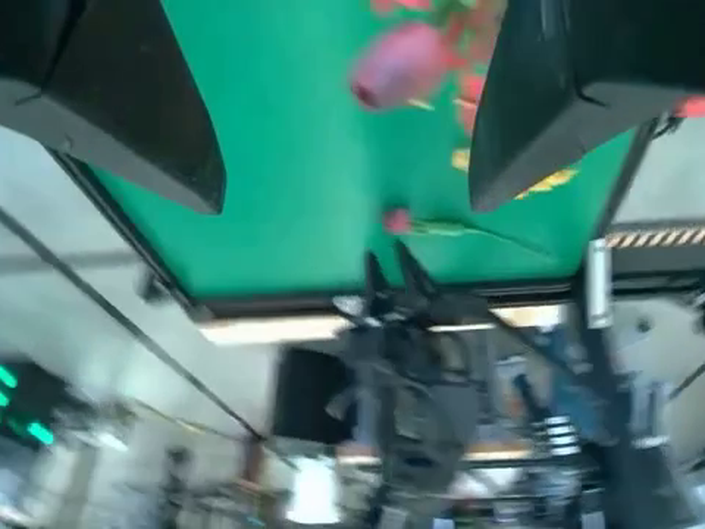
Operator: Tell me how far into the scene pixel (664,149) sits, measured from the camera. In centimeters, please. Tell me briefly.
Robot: That's 162.6 cm.
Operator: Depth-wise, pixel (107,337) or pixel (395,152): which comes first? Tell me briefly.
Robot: The nearer one is pixel (395,152).
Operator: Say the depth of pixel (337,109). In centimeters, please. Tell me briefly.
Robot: Depth: 57.9 cm.
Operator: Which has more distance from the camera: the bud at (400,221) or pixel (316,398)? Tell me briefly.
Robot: Pixel (316,398) is further.
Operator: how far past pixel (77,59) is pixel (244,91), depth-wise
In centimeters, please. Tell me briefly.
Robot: The gap is 49.6 cm.
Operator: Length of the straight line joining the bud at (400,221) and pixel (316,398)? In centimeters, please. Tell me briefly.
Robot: About 246.0 cm.
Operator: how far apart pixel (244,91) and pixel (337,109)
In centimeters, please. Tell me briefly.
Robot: ~10.8 cm
